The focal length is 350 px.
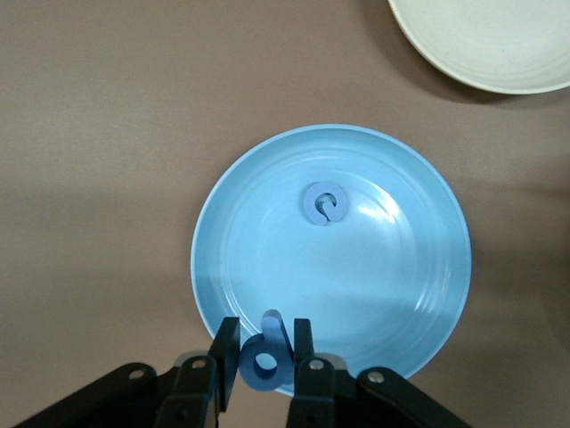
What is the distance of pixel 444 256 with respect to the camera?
0.253m

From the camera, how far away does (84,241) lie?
27.0 centimetres

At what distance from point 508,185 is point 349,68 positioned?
152mm

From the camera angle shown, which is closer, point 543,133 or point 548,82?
point 548,82

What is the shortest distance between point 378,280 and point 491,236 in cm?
9.6

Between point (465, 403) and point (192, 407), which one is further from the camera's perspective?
point (465, 403)

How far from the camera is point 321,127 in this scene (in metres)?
0.236

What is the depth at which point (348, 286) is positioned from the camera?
0.877 ft

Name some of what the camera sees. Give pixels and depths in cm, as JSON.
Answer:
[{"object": "blue plate", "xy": [200, 250], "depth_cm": 24.7}]

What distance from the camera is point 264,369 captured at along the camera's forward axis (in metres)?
0.151

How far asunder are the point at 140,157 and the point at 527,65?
0.298 metres

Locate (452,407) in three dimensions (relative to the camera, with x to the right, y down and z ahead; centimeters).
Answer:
(13.4, 15.4, 27.8)

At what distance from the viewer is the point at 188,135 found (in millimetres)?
264

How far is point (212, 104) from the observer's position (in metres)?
0.263

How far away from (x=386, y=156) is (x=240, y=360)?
172mm

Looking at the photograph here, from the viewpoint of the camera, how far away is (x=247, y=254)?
263 mm

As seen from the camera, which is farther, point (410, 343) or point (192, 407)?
point (410, 343)

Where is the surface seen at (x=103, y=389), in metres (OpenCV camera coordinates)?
(-0.055, 0.051, 0.102)
